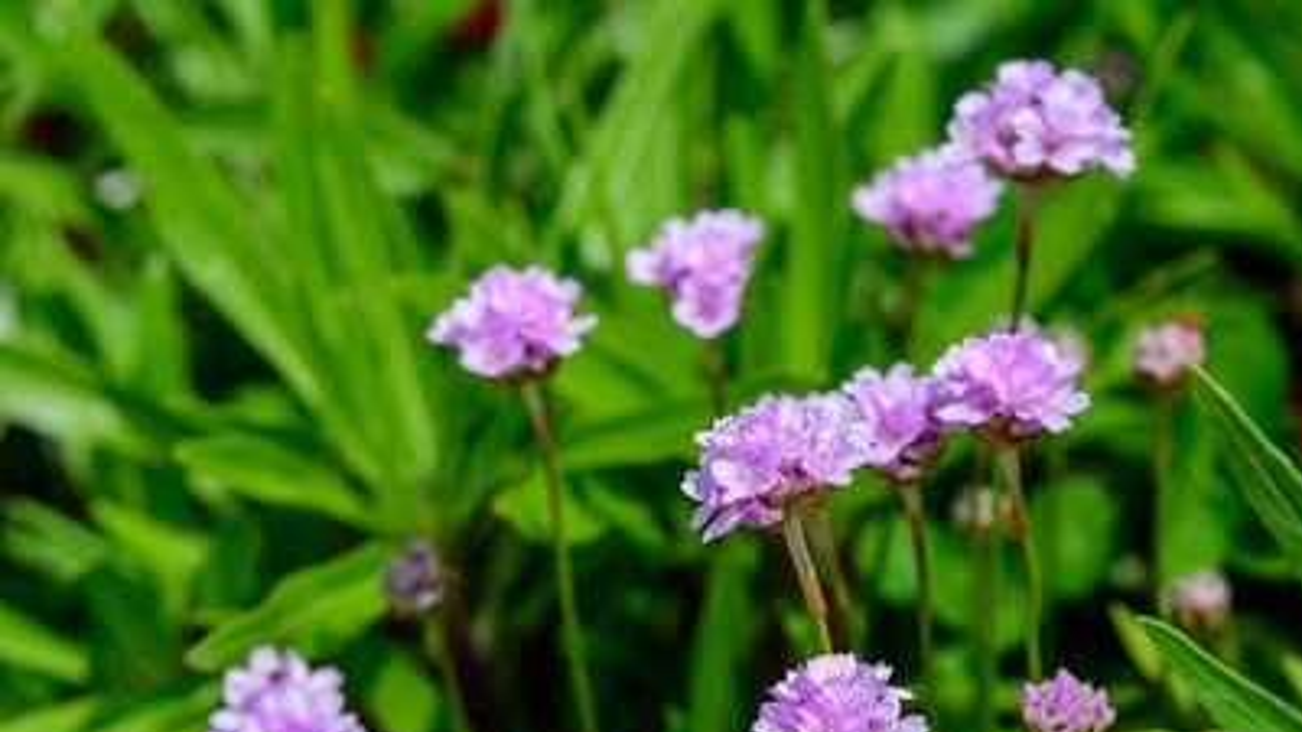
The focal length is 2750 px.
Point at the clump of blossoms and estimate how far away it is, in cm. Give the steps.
Pixel: (1039, 125)
Opposite edges: (952, 118), (1127, 135)
Size in the image = sqrt((1127 - 952)**2 + (135 - 118)**2) = 176 px
Actual size ~ 2.1 cm
Distance = focal length * actual size / size in the image = 2750 * 2.1 / 176 = 32.8 cm
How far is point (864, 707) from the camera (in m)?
0.293
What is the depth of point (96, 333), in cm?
48.0
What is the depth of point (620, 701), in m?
0.453
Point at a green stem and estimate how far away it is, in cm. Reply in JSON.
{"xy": [577, 639], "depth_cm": 36.2}
